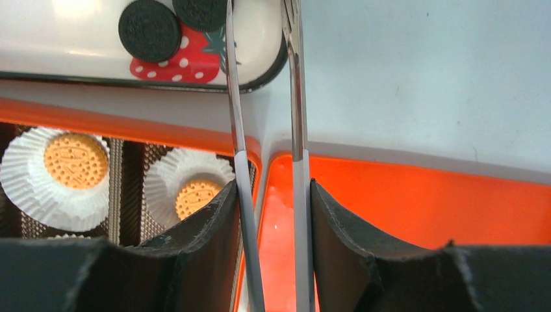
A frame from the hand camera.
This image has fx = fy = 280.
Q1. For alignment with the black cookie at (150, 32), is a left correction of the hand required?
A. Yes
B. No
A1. A. Yes

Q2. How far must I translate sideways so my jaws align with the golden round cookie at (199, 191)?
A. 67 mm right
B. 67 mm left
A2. B. 67 mm left

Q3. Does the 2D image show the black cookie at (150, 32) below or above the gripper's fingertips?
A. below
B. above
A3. B. above

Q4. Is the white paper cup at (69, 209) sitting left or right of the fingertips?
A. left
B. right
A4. A. left

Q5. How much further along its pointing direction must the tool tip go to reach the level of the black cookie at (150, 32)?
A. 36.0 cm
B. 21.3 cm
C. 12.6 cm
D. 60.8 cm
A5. C. 12.6 cm

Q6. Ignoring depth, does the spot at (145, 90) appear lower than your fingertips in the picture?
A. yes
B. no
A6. B. no

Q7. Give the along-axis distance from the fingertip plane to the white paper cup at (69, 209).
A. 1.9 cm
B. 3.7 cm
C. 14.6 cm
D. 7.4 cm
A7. B. 3.7 cm

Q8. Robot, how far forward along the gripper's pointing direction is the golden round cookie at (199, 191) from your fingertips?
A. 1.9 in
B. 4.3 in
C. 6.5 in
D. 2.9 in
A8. A. 1.9 in

